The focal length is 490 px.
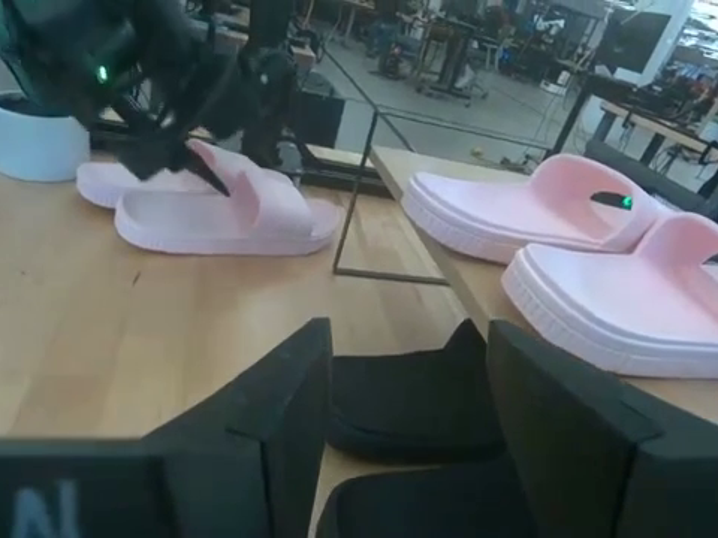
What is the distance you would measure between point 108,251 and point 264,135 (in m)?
0.282

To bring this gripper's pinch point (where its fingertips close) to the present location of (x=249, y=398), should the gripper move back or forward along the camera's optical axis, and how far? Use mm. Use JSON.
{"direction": "back", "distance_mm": 39}

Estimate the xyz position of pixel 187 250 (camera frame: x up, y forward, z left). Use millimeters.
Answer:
(19, 502, 176)

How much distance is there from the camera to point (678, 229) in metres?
0.316

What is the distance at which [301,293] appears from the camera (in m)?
0.514

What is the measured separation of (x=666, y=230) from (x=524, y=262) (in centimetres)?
12.1

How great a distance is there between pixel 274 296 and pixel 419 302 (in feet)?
0.551

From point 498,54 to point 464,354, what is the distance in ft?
15.802

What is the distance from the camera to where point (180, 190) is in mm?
557

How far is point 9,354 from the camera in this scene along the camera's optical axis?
35.3 cm

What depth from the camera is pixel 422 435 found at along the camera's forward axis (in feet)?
1.165

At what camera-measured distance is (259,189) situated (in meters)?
0.541

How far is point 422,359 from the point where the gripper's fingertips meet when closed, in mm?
328

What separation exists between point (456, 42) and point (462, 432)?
4.897 m

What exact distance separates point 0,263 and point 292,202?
282mm

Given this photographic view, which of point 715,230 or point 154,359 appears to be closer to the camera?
point 715,230

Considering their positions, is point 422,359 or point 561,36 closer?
point 422,359

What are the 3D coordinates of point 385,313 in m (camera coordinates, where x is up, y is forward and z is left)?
(-0.047, 0.528, -0.028)

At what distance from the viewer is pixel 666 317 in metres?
0.266

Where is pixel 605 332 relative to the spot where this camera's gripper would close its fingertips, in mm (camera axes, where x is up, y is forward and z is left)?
(-13, 131, -111)

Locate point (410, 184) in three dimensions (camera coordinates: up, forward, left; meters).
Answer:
(0.066, 0.384, -0.040)

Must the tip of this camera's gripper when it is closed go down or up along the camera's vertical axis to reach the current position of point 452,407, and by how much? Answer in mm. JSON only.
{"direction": "down", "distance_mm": 91}

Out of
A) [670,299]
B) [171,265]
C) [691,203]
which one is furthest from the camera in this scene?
[691,203]

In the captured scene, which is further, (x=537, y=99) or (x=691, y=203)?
(x=537, y=99)

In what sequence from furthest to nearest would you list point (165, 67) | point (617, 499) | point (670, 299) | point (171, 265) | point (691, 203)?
point (691, 203)
point (171, 265)
point (165, 67)
point (670, 299)
point (617, 499)

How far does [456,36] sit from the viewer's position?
4.593 m

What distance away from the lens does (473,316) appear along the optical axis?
11.77 inches
